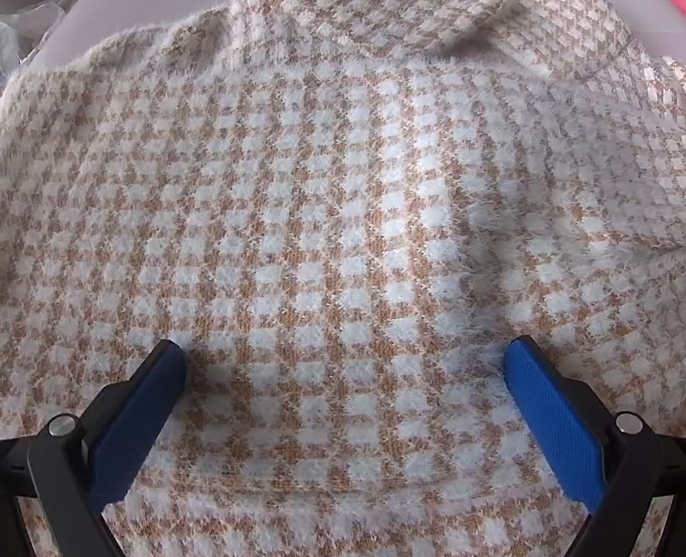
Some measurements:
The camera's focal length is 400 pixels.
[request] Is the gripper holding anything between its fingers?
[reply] No, its fingers are open and not gripping anything
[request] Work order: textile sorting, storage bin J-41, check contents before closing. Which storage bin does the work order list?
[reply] J-41
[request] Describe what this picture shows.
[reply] A fuzzy brown-and-white checked fabric item fills most of the view, with two black gripper fingers with blue pads reaching in from the lower corners.
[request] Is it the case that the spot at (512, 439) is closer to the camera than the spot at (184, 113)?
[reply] Yep.
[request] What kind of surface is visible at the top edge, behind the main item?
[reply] A plain, pale surface
